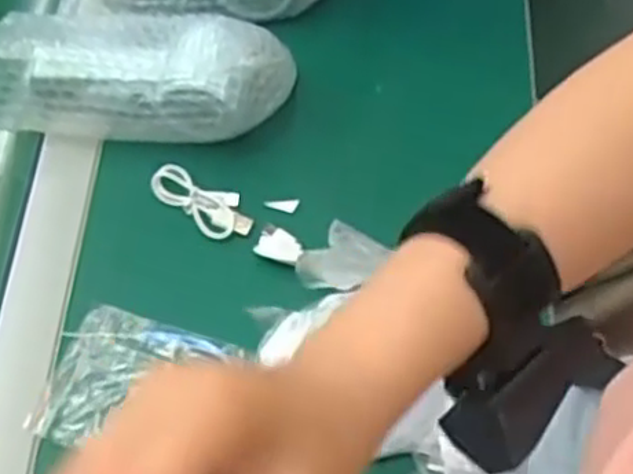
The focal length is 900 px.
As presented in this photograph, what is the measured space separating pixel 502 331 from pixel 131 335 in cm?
28.0

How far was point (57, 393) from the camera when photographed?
0.518 meters

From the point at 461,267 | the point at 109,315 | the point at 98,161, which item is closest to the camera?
the point at 461,267

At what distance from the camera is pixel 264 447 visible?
0.237 metres

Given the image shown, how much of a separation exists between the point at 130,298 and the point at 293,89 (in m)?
0.194

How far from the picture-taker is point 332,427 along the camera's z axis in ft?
0.829

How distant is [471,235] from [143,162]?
1.145 feet

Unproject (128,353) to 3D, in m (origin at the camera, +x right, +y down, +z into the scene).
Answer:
(-0.111, 0.069, 0.530)

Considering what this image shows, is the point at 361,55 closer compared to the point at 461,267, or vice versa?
the point at 461,267

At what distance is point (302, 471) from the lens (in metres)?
0.243

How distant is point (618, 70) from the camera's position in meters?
0.353

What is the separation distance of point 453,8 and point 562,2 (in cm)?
104.4

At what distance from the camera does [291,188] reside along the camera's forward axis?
1.943 feet

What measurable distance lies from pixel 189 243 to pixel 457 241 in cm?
35.8

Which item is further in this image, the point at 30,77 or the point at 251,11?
the point at 251,11

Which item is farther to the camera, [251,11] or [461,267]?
[251,11]

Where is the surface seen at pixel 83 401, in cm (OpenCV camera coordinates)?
(-13.4, 9.5, 51.6)

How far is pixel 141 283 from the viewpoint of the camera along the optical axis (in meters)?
0.653

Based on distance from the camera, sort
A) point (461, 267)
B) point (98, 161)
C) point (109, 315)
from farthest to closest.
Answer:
1. point (98, 161)
2. point (109, 315)
3. point (461, 267)

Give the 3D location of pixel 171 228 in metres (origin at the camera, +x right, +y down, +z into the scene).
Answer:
(-0.104, -0.006, 0.640)

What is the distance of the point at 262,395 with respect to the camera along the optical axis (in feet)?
0.807

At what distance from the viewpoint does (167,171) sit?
581mm

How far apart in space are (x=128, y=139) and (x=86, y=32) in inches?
2.97
